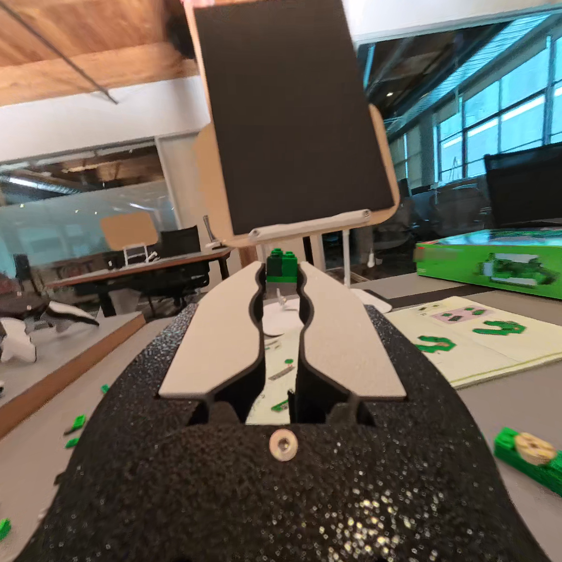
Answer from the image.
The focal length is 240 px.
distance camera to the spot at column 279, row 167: 16.4 in
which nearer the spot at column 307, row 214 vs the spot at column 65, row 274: The spot at column 307, row 214
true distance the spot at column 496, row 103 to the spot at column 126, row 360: 236.9 in
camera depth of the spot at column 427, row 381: 2.6 in
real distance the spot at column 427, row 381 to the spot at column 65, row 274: 209.3 in
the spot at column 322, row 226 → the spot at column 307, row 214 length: 1.4 in
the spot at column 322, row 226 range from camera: 15.6 in
